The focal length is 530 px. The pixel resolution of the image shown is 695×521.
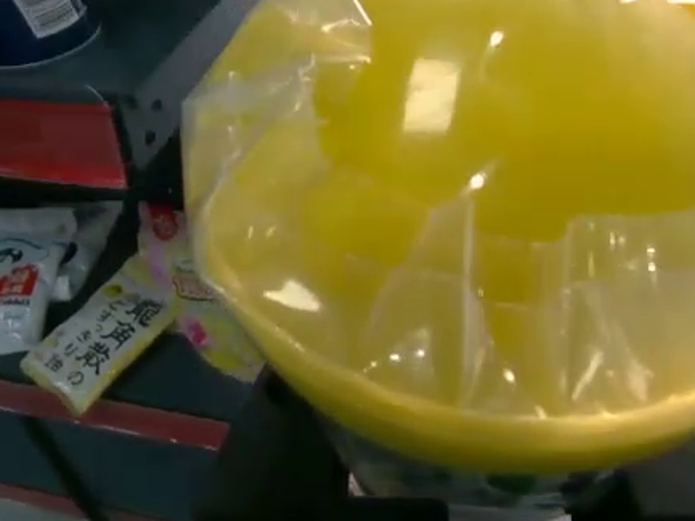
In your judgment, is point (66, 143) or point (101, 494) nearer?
point (66, 143)

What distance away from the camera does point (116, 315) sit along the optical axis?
0.695 meters

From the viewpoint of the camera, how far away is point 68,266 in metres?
0.758

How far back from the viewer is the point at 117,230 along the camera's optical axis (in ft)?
2.749

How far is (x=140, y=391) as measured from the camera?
64.6cm

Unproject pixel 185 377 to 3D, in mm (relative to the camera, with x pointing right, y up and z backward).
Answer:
(-192, -141, -649)

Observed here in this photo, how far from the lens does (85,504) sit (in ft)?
3.291

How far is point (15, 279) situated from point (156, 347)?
0.220 metres

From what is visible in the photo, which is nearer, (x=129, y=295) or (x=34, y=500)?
(x=129, y=295)

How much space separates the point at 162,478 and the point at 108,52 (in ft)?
2.941

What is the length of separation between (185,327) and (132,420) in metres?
0.138

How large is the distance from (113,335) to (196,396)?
13.6 cm

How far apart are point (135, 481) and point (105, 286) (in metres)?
0.463

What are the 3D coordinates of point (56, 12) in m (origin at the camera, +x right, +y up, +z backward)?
(-0.141, 0.122, -0.276)

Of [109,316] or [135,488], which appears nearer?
[109,316]

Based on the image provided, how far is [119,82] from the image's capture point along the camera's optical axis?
0.263m

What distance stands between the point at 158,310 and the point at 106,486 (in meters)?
0.514

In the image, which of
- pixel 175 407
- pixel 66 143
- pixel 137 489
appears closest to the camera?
pixel 66 143

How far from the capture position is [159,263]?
1.893ft

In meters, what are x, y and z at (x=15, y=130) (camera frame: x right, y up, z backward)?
(-0.163, 0.064, -0.280)

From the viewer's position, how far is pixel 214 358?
2.019 feet

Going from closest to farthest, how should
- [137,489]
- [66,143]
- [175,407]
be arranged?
[66,143] < [175,407] < [137,489]

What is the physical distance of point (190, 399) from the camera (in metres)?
0.628
